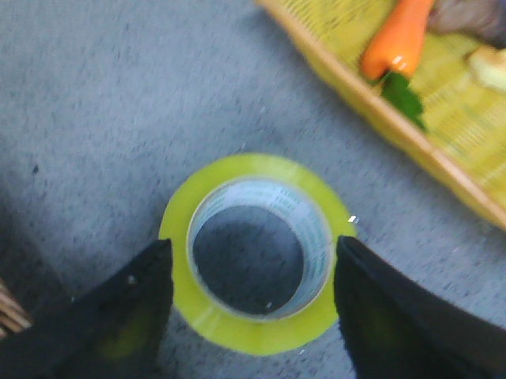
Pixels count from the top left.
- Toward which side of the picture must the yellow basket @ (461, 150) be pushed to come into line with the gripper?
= left
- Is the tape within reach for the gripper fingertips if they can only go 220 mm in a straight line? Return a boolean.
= true
